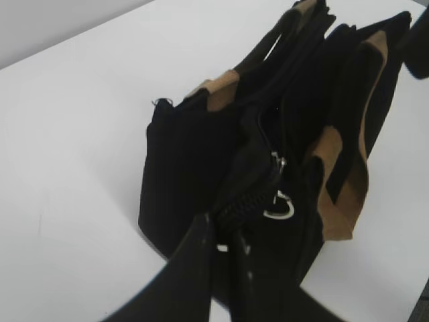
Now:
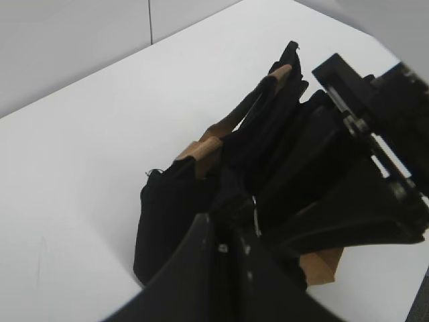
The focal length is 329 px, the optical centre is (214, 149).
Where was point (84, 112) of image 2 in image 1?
[86, 65]
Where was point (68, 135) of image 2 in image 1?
[69, 89]
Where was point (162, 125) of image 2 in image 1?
[169, 81]
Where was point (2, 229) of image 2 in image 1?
[1, 181]
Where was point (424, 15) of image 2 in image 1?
out of view
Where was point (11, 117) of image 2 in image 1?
[10, 69]
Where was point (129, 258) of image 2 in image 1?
[134, 212]
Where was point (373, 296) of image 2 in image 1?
[391, 255]
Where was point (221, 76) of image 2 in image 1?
[231, 31]
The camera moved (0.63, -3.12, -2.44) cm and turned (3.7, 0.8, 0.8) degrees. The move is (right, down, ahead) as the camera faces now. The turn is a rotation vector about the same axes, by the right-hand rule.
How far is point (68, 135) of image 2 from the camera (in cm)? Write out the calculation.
Match in image 1: (69, 89)
Lens distortion: small
With the camera's turn undone = (69, 89) rotated by (-3.7, -0.8, -0.8) degrees = (64, 112)
Shift in y = 112 - 135 = -23 px
Pixels from centre = 112 - 149 = -37 px
Depth = (focal length * move down - pixels from centre * move ahead) / shift = (329 * (-3.12) - (-37) * (-2.44)) / (-23) = (-1026.48 - 90.28) / (-23) = -1116.76 / (-23) = 48.6 cm
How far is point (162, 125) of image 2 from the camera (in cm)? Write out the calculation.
Match in image 1: (169, 81)
Lens distortion: small
With the camera's turn undone = (169, 81) rotated by (-3.7, -0.8, -0.8) degrees = (164, 103)
Shift in y = 103 - 125 = -22 px
Pixels from centre = 103 - 149 = -46 px
Depth = (focal length * move down - pixels from centre * move ahead) / shift = (329 * (-3.12) - (-46) * (-2.44)) / (-22) = (-1026.48 - 112.24) / (-22) = -1138.72 / (-22) = 51.8 cm
